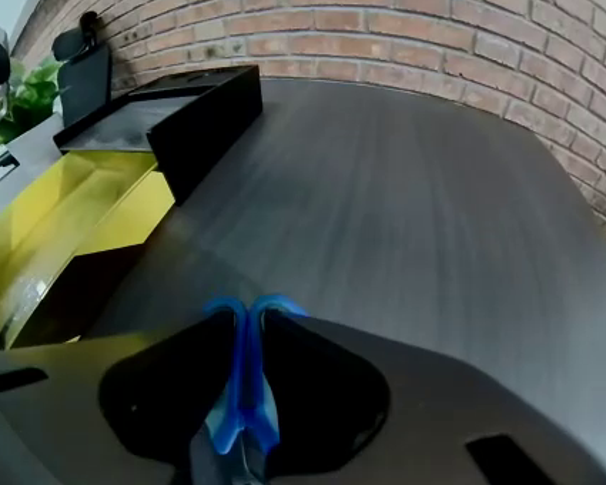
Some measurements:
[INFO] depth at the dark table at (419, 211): 19.2 centimetres.
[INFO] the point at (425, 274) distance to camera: 15.6 centimetres.
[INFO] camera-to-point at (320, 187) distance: 20.6 centimetres.
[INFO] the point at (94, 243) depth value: 10.3 centimetres.
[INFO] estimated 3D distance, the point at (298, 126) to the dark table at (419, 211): 20.0 centimetres.
